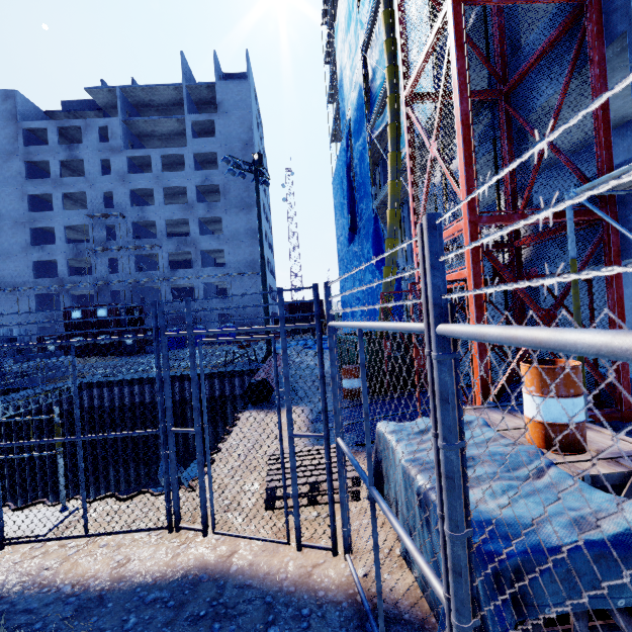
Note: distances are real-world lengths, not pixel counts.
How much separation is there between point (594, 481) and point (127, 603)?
4.30 m

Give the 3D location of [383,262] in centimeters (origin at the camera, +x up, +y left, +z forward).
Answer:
(247, -313, 1488)

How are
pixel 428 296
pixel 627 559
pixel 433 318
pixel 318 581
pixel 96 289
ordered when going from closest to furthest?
pixel 433 318, pixel 428 296, pixel 627 559, pixel 318 581, pixel 96 289

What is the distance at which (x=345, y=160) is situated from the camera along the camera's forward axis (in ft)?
74.8

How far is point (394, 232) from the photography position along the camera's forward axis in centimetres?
1114

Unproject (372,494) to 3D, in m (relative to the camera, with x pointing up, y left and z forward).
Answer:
(-1.18, -0.38, 2.13)

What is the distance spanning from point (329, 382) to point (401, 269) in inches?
216

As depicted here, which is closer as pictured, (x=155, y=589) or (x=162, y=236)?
(x=155, y=589)

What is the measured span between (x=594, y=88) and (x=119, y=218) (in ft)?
148

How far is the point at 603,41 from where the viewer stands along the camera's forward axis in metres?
5.84

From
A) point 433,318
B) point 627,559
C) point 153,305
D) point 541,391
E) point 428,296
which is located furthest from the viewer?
point 153,305

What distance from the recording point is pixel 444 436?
1148mm

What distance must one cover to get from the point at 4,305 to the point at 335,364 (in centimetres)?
5185

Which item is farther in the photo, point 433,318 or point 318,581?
point 318,581

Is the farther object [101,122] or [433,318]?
[101,122]

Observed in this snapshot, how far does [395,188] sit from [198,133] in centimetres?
4258

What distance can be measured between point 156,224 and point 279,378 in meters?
34.6

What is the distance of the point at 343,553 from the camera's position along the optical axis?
3.24 metres

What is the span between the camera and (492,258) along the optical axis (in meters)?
5.79

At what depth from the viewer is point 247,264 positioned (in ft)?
132

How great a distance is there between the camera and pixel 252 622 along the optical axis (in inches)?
102

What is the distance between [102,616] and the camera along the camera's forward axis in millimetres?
2750

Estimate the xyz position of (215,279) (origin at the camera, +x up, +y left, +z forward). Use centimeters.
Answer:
(452, 1233, 4009)
